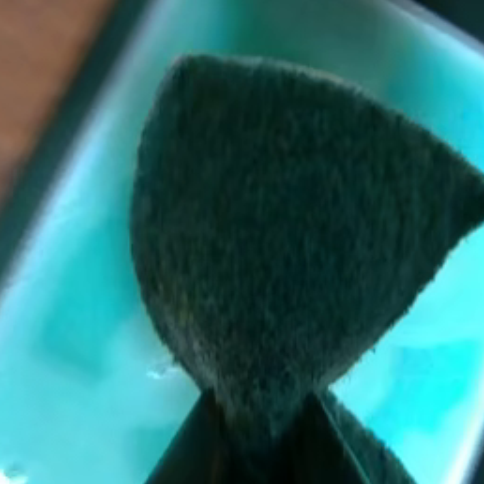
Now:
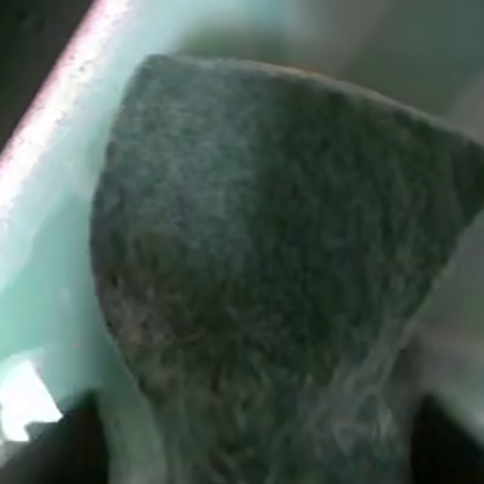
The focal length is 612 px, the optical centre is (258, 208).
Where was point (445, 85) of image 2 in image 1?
hidden
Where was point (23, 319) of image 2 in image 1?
[89, 247]
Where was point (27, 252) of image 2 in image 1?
[89, 208]
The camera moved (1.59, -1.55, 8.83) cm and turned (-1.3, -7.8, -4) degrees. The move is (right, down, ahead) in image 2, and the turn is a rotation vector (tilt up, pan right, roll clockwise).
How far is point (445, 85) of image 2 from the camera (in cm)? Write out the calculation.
Match in image 1: hidden, so can't triangulate
Depth by eye ≈ 12.2 cm
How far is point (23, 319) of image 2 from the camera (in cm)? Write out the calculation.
Match in image 1: (89, 247)
Lens distortion: small
Without the rotation = (89, 247) rotated by (1.3, 7.8, 4) degrees = (174, 223)
Parallax in x = 174 - 23 = 151 px
Pixels from centre = 174 - 258 = -84 px
Depth = (focal length * move right - pixels from centre * move ahead) / parallax = (612 * 1.59 - (-84) * 8.83) / 151 = (973.08 - (-741.72)) / 151 = 1714.8 / 151 = 11.4 cm
